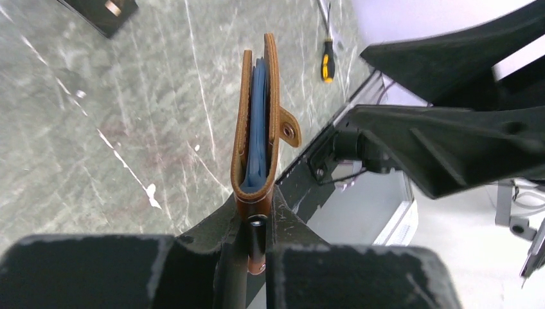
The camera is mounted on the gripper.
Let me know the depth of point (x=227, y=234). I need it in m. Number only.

0.080

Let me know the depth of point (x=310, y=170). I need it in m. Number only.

0.547

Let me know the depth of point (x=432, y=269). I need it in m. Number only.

0.032

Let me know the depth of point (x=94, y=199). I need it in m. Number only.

0.291

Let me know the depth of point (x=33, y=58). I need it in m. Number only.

0.251

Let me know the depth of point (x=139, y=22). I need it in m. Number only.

0.313

